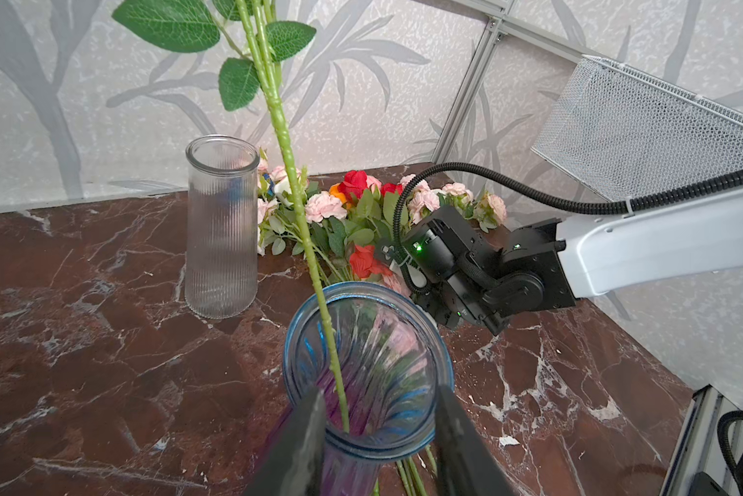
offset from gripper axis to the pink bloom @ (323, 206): 0.083 meters left and 0.136 meters down
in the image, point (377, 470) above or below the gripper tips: below
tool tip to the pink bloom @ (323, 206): 0.450 meters
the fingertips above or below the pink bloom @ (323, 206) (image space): below
